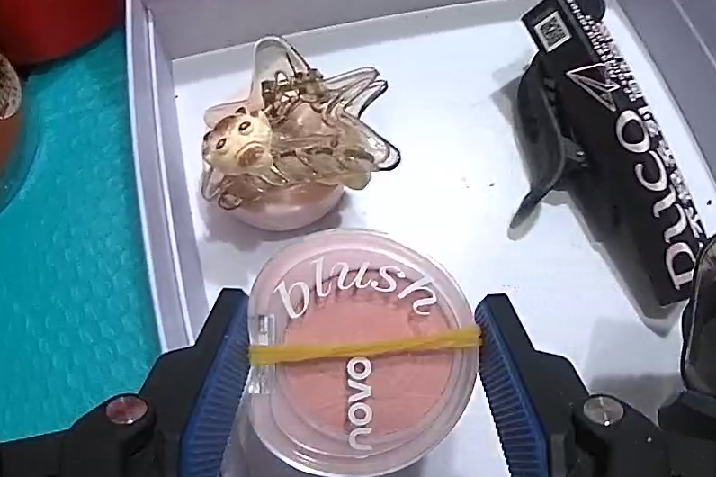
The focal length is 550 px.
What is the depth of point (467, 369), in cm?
11.1
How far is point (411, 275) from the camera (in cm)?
11.6
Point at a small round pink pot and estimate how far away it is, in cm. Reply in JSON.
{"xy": [272, 213], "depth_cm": 17.1}
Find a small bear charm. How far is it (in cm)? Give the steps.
Pixel: (290, 119)
Edge pixels: (207, 131), (371, 103)
Size in pixels = sqrt((371 - 207)^2 + (131 - 103)^2) = 166 px
Real size: about 4.9 cm
Depth = focal length * real size / size in pixels = 550 * 4.9 / 166 = 16.2 cm
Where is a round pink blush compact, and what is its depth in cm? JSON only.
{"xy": [357, 362], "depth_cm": 11.0}
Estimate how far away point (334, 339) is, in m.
0.112
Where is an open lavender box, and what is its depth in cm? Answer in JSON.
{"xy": [703, 20], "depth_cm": 19.5}
